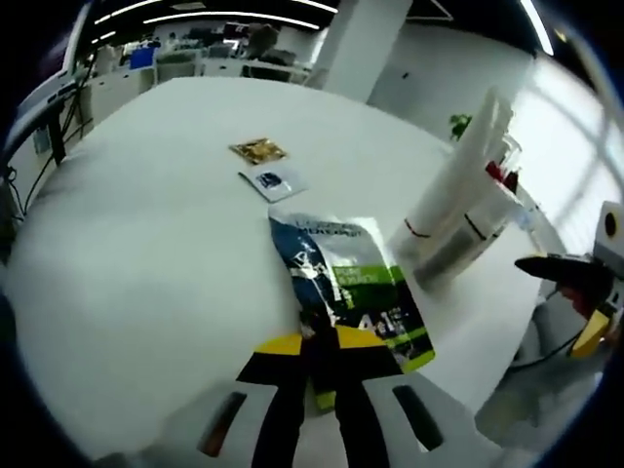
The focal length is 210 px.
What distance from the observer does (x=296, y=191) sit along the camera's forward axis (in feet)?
0.73

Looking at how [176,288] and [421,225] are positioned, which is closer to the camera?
[176,288]

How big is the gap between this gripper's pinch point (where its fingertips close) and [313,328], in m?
0.01

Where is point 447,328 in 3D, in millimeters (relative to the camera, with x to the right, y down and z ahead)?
(128, 93, 157)

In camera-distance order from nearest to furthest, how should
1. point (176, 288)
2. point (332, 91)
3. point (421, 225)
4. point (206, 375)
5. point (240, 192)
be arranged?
point (206, 375), point (176, 288), point (421, 225), point (240, 192), point (332, 91)

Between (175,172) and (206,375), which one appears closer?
(206,375)

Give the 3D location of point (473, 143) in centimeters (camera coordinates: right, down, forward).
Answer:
(11.9, -6.7, 11.2)

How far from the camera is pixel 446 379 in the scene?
0.12 m

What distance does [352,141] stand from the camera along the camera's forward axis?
40.2 cm

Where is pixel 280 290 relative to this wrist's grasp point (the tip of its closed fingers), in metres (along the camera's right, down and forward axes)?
(-0.023, -0.010, 0.017)

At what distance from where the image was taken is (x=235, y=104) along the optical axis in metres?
0.39

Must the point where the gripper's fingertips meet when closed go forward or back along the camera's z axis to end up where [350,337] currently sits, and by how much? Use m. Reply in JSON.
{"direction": "back", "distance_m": 0.034}

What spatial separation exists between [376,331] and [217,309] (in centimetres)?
11.1

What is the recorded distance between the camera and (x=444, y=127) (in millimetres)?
2056

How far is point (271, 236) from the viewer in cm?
17.0

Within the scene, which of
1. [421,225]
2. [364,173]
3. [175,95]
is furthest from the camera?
[175,95]

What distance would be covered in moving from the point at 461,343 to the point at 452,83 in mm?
3073

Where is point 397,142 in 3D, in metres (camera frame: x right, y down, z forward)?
(0.242, -0.270, 0.547)

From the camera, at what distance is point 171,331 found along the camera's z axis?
0.309 ft

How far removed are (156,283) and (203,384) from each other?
0.08 meters

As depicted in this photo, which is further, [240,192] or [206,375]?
[240,192]

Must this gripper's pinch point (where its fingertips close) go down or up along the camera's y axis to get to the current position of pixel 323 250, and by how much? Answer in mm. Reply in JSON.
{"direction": "up", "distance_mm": 36}

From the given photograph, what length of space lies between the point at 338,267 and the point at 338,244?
26mm

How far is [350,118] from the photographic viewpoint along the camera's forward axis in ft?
1.86

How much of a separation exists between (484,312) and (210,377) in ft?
0.97

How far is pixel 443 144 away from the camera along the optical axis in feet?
3.50

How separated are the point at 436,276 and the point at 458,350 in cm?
8.3
